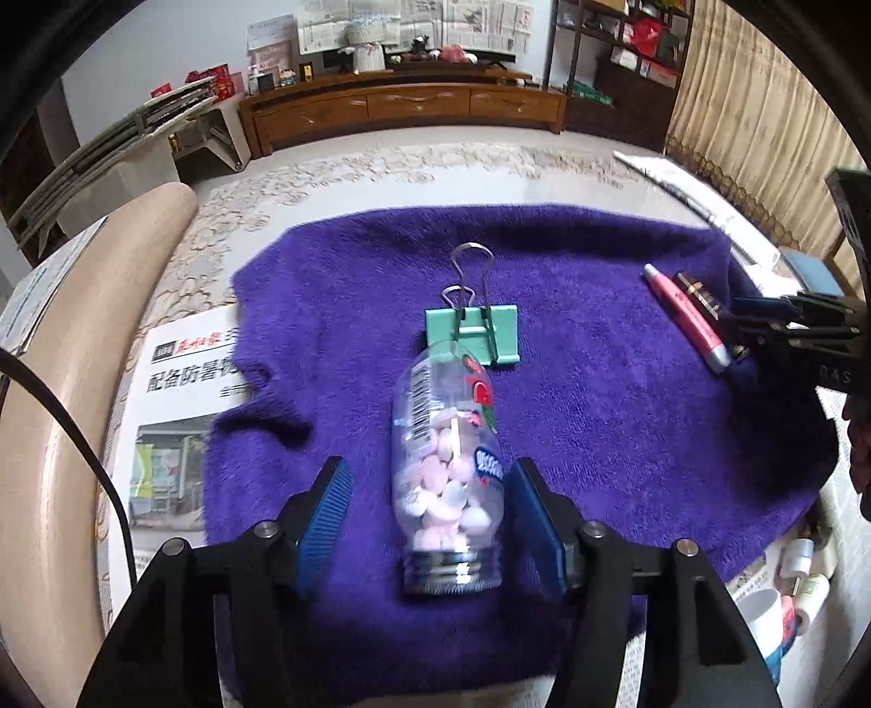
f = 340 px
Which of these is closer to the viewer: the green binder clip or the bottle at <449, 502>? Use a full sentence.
Comparing the green binder clip with the bottle at <449, 502>, the nearer to the camera is the bottle.
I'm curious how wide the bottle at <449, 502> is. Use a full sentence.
To fit around the bottle at <449, 502>, the fingers should spread 3.4 cm.
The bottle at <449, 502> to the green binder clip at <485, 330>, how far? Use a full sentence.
Measured in 3D, the distance from the bottle at <449, 502> to the green binder clip at <485, 330> is 8.0 cm.
